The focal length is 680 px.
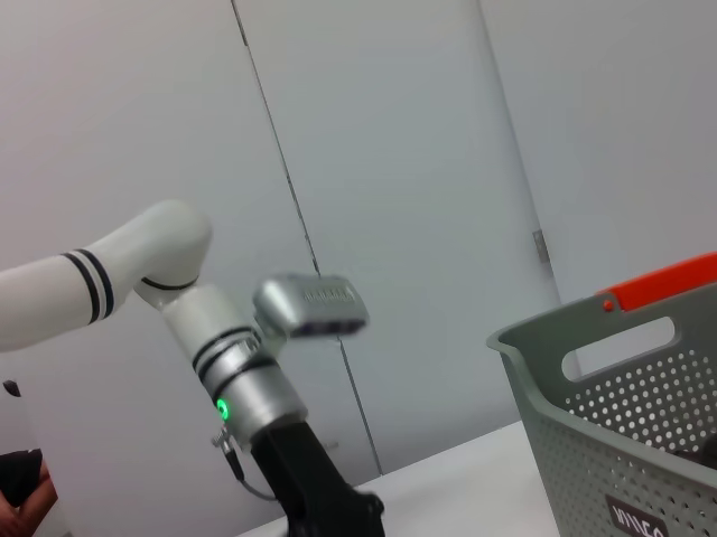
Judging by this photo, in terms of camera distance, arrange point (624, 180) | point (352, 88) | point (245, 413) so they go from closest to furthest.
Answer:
point (245, 413) < point (624, 180) < point (352, 88)

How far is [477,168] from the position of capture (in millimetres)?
889

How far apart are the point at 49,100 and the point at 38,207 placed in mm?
133

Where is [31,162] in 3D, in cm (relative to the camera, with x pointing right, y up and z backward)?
(-41.2, 13.3, -84.5)

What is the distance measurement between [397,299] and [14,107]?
53.2 centimetres

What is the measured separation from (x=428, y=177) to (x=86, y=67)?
44.6 cm

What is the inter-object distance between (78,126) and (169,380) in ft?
1.108

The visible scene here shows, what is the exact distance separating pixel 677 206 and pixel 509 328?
24.8 cm

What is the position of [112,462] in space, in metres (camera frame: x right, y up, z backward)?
(-0.327, -0.249, -0.884)

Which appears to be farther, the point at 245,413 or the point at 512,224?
the point at 512,224

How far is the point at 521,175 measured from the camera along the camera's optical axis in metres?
0.894

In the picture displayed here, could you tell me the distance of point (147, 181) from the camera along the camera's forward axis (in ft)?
2.811

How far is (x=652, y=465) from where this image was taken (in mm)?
342

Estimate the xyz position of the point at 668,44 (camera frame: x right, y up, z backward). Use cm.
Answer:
(28.1, 21.1, -63.7)

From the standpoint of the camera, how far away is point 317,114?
0.868 metres

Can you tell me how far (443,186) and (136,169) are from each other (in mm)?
390

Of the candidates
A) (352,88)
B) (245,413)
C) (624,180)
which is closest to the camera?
(245,413)

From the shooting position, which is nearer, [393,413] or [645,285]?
[645,285]

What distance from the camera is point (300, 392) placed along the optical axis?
2.937ft

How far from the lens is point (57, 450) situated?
879mm

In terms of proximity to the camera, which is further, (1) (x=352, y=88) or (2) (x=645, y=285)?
(1) (x=352, y=88)

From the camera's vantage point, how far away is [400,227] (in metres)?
0.888

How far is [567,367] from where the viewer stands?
926 mm
